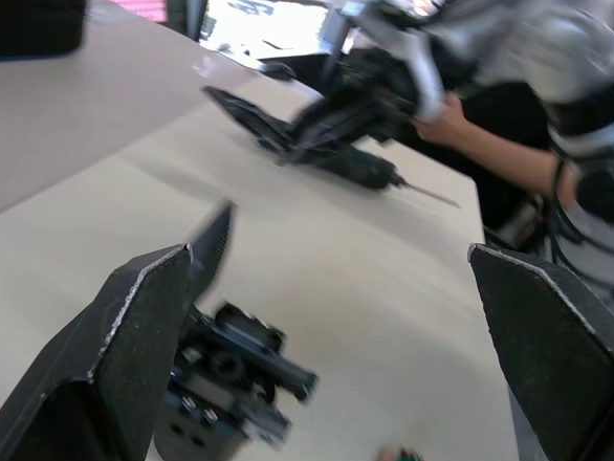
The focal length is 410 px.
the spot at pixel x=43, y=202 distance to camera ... 29 cm
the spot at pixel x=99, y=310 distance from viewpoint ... 7 cm
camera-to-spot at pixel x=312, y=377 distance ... 19 cm
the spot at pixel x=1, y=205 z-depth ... 27 cm
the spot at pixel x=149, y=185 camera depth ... 34 cm
